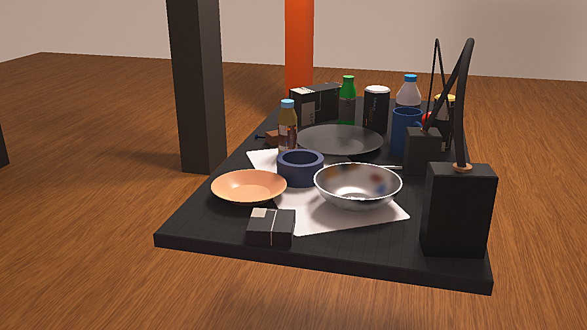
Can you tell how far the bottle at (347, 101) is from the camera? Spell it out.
One hundred thirty-six centimetres

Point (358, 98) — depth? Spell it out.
One hundred sixty-five centimetres

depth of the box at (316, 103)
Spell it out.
One hundred thirty-eight centimetres

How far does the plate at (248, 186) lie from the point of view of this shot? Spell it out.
One hundred two centimetres

